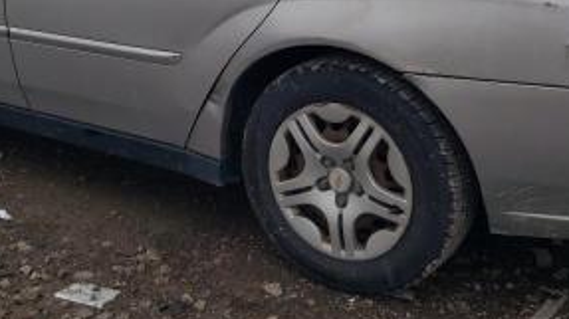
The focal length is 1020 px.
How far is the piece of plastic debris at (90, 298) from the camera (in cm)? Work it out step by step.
Opposite edges: (53, 295), (119, 291)
Physical span ≈ 20.0 cm
Apparent span = √((119 − 53)² + (295 − 291)²) = 66 px
Distance = focal length × physical span / apparent span = 1020 × 20.0 / 66 = 309.1 cm
